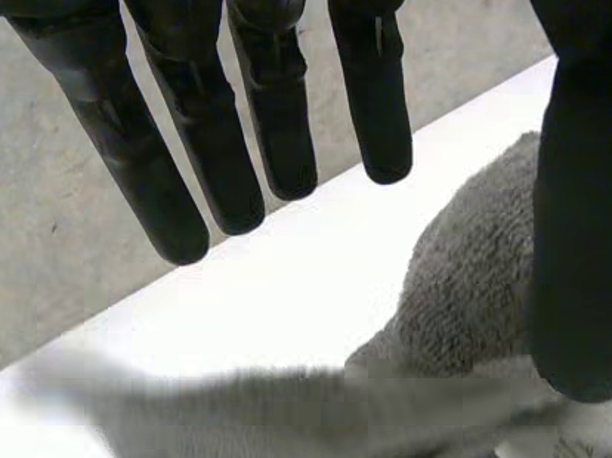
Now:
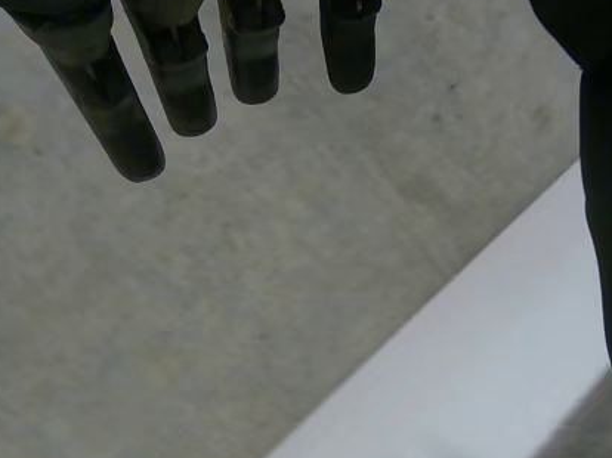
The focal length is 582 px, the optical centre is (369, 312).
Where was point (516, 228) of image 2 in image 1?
[334, 182]
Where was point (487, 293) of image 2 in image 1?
[284, 230]
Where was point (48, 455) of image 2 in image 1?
out of view
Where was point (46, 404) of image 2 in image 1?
out of view
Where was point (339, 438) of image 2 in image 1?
[106, 337]
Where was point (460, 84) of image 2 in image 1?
[308, 32]
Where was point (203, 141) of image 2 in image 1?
hidden
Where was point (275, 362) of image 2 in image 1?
[63, 257]
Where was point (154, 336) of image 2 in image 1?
out of view
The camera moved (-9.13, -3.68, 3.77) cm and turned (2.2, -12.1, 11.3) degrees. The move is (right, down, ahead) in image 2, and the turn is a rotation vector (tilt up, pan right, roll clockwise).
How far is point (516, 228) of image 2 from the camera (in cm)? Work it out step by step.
In image 1: (334, 182)
Lens distortion: small
Without the rotation = (334, 182) rotated by (-2.2, 12.1, -11.3) degrees = (434, 202)
Shift in x = 434 − 516 = -82 px
Pixels from centre = 434 − 369 = 65 px
Depth = (focal length × move right − pixels from centre × move ahead) ÷ shift = (582 × (-9.13) − 65 × 3.77) ÷ (-82) = (-5313.66 − 245.05) ÷ (-82) = -5558.71 ÷ (-82) = 67.8 cm
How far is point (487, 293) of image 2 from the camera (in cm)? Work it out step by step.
In image 1: (284, 230)
Lens distortion: small
Without the rotation = (284, 230) rotated by (-2.2, 12.1, -11.3) degrees = (395, 259)
Shift in x = 395 − 487 = -92 px
Pixels from centre = 395 − 369 = 26 px
Depth = (focal length × move right − pixels from centre × move ahead) ÷ shift = (582 × (-9.13) − 26 × 3.77) ÷ (-92) = (-5313.66 − 98.02) ÷ (-92) = -5411.68 ÷ (-92) = 58.8 cm
